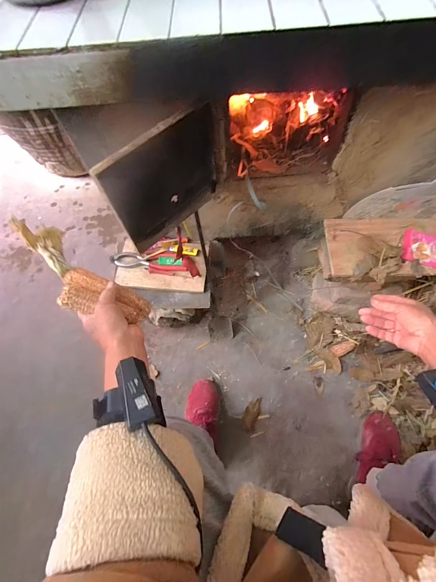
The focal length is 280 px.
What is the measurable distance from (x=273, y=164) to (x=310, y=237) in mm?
263

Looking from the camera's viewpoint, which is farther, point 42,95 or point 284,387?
point 284,387

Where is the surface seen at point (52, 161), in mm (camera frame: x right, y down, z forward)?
(-627, -489, 1075)

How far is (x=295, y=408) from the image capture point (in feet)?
2.472

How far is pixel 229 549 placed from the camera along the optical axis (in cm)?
29.7

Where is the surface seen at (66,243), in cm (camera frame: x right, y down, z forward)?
(-54.7, -17.2, 102.2)

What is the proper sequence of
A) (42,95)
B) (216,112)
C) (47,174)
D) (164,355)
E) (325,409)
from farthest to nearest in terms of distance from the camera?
(47,174), (164,355), (325,409), (216,112), (42,95)

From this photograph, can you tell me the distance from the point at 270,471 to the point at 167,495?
1.796 ft

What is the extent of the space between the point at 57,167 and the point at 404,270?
1217 millimetres

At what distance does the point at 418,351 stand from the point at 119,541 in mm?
413

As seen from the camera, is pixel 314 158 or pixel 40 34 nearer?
pixel 40 34

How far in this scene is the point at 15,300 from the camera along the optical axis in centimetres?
90.4

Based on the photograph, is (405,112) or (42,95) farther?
(405,112)

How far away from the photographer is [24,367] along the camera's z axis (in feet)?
2.634

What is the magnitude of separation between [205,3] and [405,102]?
319 millimetres

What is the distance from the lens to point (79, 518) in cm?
23.3

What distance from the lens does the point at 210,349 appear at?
83.6 centimetres

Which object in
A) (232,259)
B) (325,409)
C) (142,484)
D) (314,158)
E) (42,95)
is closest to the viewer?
(142,484)

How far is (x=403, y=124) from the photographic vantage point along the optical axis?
1.531ft

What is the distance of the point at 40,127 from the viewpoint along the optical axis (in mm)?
943

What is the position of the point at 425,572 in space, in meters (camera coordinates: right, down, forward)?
(0.078, 0.106, 0.107)

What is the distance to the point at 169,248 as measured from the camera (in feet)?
2.462

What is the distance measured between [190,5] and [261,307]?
2.268 ft
